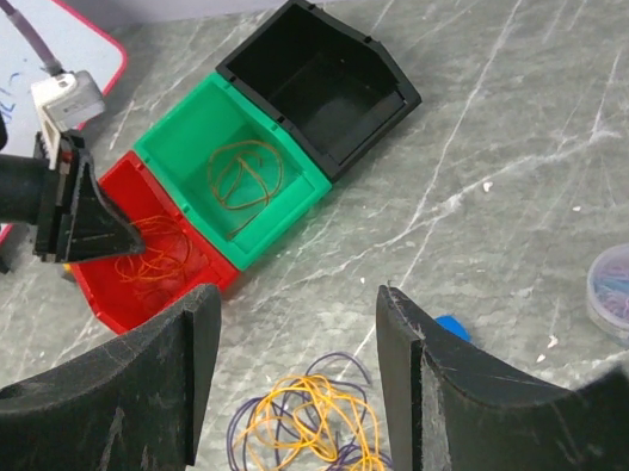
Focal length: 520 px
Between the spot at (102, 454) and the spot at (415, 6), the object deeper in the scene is the spot at (415, 6).
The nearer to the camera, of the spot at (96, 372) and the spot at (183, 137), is the spot at (96, 372).
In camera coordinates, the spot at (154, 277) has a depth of 22.0 inches.
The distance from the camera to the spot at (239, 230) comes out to 21.4 inches.
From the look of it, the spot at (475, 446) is 2.3 inches from the camera.
